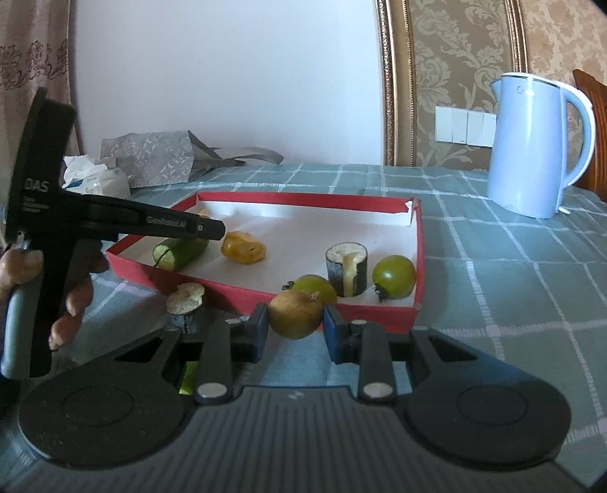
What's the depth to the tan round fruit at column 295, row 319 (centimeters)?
12.3 centimeters
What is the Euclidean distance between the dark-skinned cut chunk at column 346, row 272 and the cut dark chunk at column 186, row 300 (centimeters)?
12.4 centimeters
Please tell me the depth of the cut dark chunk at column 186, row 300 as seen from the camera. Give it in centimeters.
19.9 centimeters
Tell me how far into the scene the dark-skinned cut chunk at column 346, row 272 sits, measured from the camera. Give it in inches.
8.5 inches
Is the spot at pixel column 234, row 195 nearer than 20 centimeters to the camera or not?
No
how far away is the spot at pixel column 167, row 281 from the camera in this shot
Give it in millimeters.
233 millimeters
